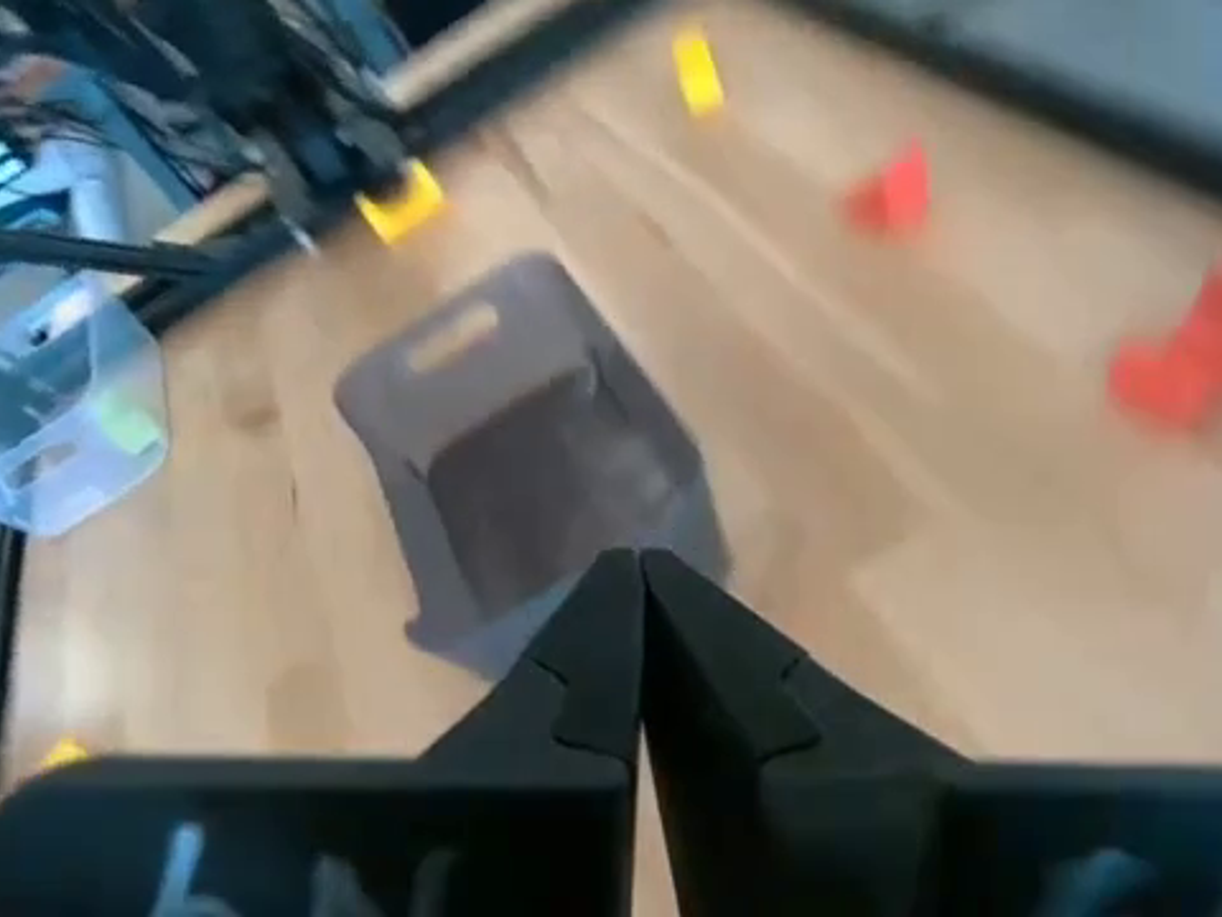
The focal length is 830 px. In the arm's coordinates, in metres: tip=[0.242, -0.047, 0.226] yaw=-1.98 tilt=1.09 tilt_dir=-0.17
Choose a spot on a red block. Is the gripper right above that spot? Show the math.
Red block: at (887, 205)
Where the gripper would land: (874, 914)
Gap right in the image ≈ 0.087 m
Gap up in the image ≈ 0.333 m
Image right, in the arm's axes = (cos(yaw), sin(yaw)) = (cos(-1.98), sin(-1.98)) = (-0.398, -0.917)
Image up, in the arm's axes = (-sin(yaw), cos(yaw)) = (0.917, -0.398)
Move = gap right * image right + gap up * image up = 0.087 * (-0.398, -0.917) + 0.333 * (0.917, -0.398) = (0.271, -0.212) m
Target = tip + move = (0.242, -0.047) + (0.271, -0.212) = (0.513, -0.259) m
Length of the move = sqrt(0.271^2 + (-0.212)^2) = 0.344 m
Lined up (within 0.02 m)? 0.344 >= 0.02, so no
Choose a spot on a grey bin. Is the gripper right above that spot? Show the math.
Grey bin: at (535, 457)
Where the gripper would land: (874, 914)
Gap right in the image ≈ -0.128 m
Gap up in the image ≈ 0.235 m
Image right, in the arm's axes = (cos(yaw), sin(yaw)) = (cos(-1.98), sin(-1.98)) = (-0.398, -0.917)
Image up, in the arm's axes = (-sin(yaw), cos(yaw)) = (0.917, -0.398)
Move = gap right * image right + gap up * image up = -0.128 * (-0.398, -0.917) + 0.235 * (0.917, -0.398) = (0.266, 0.024) m
Target = tip + move = (0.242, -0.047) + (0.266, 0.024) = (0.508, -0.023) m
Length of the move = sqrt(0.266^2 + 0.024^2) = 0.267 m
Lined up (within 0.02 m)? 0.267 >= 0.02, so no
